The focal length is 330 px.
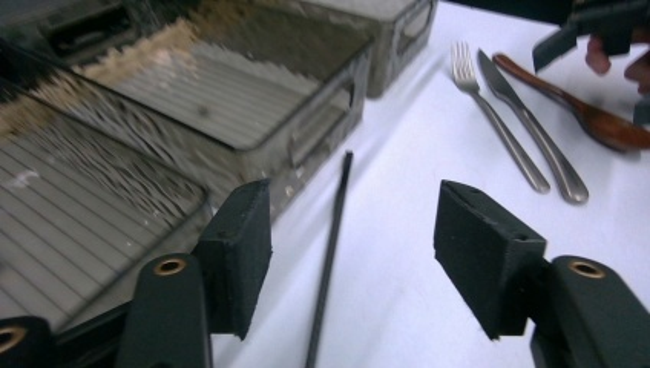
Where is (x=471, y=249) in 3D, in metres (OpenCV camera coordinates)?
(0.036, 0.016, 0.081)

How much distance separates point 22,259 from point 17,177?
0.266 feet

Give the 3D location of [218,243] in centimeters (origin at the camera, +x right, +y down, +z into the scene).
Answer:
(-2.2, 1.2, 7.0)

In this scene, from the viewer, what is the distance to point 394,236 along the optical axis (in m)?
0.228

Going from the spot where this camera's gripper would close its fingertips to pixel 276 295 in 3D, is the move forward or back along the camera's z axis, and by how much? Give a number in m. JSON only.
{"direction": "forward", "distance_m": 0.087}

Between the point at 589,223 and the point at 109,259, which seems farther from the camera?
the point at 589,223

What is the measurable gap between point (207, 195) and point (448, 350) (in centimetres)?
15.2

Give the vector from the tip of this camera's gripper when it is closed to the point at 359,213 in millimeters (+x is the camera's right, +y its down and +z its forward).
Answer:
(15, 14, 126)

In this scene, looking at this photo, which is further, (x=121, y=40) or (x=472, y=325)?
(x=121, y=40)

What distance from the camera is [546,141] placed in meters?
0.285

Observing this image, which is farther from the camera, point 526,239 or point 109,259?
point 109,259

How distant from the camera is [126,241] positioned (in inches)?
8.58

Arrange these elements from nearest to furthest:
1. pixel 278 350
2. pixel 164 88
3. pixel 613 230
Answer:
1. pixel 278 350
2. pixel 613 230
3. pixel 164 88

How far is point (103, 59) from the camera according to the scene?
1.085 ft

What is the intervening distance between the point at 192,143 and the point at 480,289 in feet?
0.539

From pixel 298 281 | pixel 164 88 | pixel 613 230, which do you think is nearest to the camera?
pixel 298 281

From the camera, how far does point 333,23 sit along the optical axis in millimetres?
290

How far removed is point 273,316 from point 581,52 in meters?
0.454

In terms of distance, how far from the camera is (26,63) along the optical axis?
0.239m

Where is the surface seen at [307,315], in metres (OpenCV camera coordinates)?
(-0.010, 0.076, 0.193)

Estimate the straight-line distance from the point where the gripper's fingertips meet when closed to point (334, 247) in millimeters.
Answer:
113

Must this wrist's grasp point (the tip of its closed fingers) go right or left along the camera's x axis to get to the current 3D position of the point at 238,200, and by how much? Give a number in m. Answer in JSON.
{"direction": "left", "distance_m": 0.033}

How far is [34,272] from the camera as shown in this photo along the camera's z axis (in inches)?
8.03

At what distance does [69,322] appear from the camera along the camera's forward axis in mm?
93

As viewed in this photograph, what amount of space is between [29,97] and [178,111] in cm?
11.8

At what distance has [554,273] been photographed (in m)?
0.065

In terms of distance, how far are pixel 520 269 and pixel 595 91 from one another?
1.252 feet
